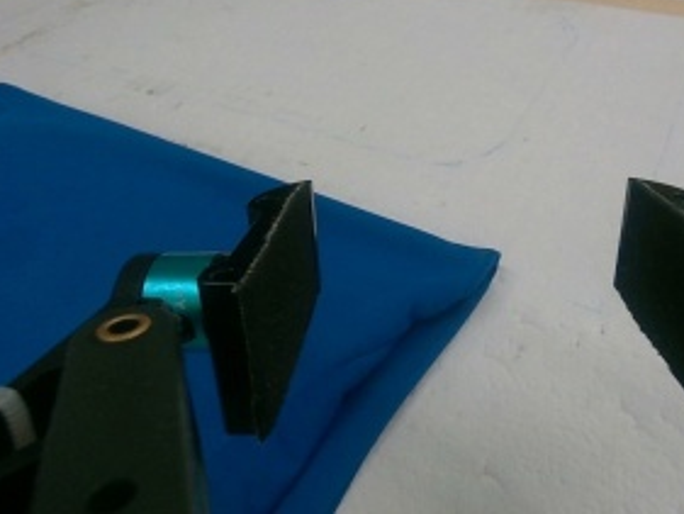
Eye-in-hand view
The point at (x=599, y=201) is 0 mm above the tabletop.
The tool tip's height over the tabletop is 80 mm.
